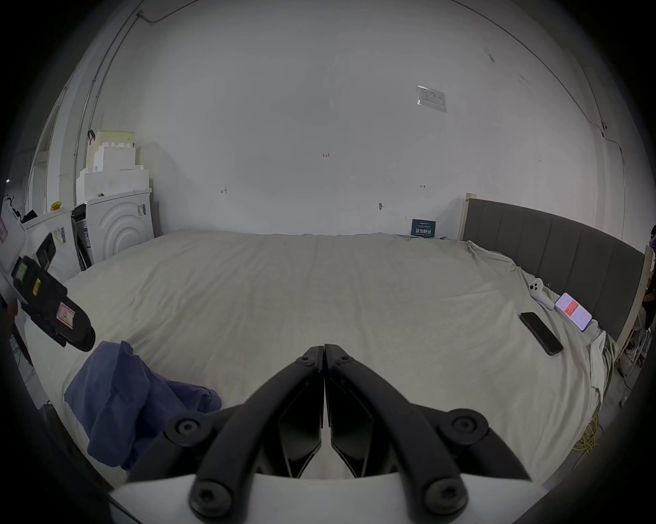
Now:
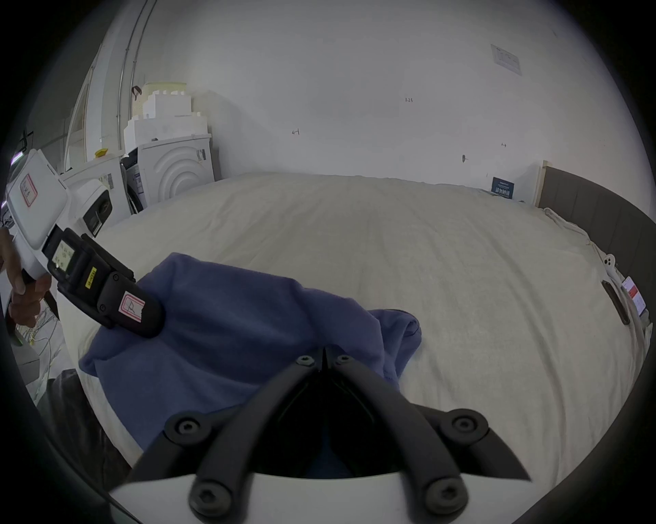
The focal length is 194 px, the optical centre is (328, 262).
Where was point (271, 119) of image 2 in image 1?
[203, 177]
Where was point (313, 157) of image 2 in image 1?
[239, 215]
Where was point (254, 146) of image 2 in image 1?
[188, 202]
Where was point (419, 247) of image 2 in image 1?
[269, 328]
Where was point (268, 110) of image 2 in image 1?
[200, 168]
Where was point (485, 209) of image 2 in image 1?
[382, 263]
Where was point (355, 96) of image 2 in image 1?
[276, 155]
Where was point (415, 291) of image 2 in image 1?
[241, 370]
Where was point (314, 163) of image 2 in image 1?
[240, 221]
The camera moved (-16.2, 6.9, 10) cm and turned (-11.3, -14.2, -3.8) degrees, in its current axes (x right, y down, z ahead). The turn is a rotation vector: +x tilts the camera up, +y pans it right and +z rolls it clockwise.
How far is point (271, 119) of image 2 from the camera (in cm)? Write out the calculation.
Match in image 1: (203, 177)
Lens distortion: too large to triangulate
Depth by eye ≈ 94.3 cm
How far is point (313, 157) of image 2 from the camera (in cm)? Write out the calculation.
Match in image 1: (239, 215)
Lens distortion: too large to triangulate
Depth by eye ≈ 102.7 cm
